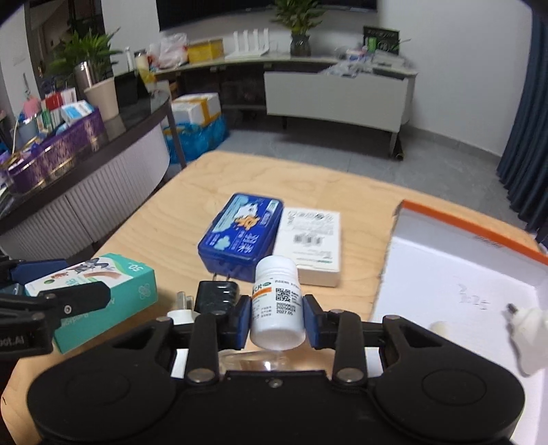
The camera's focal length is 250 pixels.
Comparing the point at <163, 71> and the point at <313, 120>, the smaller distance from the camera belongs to the point at <163, 71>.
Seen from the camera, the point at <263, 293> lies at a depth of 0.134 metres.
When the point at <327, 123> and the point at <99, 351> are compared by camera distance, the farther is the point at <327, 123>.
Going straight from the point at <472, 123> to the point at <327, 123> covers 0.939 metres.
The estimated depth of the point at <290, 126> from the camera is 1.399 metres.
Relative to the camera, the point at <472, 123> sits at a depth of 1.071 metres.
